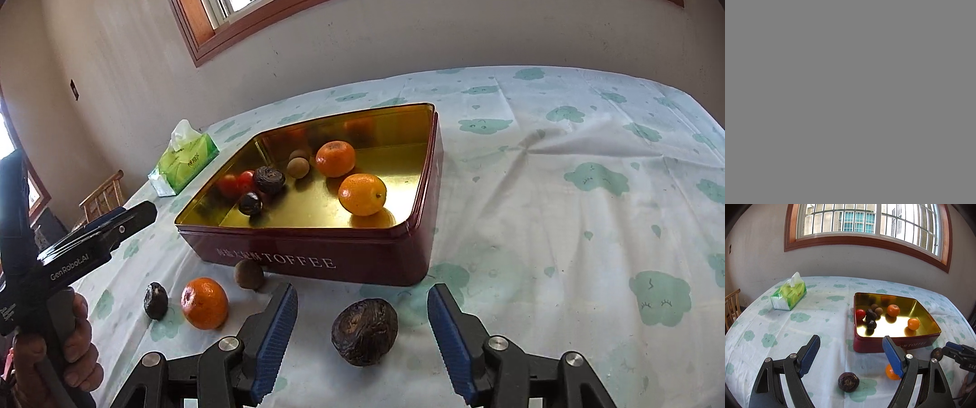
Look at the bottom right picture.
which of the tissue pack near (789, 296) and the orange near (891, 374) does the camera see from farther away That would be the tissue pack.
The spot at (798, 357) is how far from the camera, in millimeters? I'd estimate 65 millimeters.
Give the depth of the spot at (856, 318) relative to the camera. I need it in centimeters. Around 25.4 centimeters.
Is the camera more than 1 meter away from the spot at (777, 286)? no
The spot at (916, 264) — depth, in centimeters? Looks like 57.5 centimeters.
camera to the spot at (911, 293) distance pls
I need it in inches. I'd estimate 18.8 inches.
